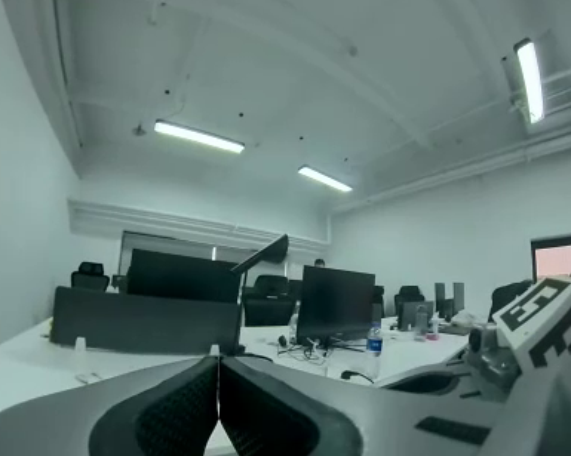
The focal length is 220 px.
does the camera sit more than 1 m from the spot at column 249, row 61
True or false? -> True.
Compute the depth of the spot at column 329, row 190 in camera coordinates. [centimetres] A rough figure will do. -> 516
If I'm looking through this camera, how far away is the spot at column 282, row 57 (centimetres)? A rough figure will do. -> 226
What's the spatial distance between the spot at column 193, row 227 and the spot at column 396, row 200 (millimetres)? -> 3758
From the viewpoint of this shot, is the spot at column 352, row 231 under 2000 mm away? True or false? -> False.
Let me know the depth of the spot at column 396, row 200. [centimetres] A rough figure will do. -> 431
